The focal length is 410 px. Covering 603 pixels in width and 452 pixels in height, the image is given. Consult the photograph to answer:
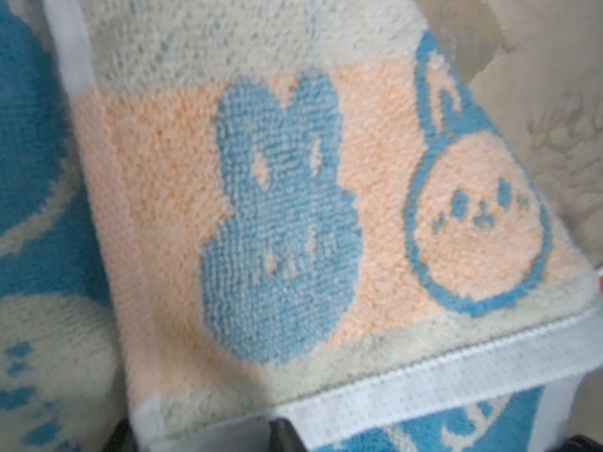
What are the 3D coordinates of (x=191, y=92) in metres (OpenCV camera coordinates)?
(-0.021, -0.024, 0.074)

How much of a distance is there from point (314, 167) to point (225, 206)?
0.022m

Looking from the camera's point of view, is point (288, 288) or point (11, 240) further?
point (288, 288)

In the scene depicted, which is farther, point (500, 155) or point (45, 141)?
point (500, 155)

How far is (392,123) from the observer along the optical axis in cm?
10.0

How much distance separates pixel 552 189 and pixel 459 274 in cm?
8.7

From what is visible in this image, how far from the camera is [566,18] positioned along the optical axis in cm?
16.5

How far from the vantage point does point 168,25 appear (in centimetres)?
7.0

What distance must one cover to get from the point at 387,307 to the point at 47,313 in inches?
3.06

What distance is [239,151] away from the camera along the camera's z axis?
8.0cm

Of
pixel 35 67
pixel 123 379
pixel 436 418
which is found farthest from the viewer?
pixel 436 418

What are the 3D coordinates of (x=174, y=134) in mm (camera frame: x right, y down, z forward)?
(-24, -16, 73)

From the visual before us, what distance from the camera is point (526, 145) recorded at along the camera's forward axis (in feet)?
0.541

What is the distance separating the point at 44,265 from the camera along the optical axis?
0.072 m

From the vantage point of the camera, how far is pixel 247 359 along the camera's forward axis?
8.8cm

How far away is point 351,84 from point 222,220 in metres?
0.041

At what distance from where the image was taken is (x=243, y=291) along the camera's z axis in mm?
85

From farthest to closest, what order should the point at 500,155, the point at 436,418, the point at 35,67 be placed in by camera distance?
the point at 436,418
the point at 500,155
the point at 35,67

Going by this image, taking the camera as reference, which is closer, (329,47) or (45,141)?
(45,141)

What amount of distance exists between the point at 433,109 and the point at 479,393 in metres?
0.070

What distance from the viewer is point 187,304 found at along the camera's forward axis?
80 mm

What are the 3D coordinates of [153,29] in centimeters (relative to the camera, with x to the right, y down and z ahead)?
(-2.7, -3.4, 6.9)

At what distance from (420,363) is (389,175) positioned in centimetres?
4.5
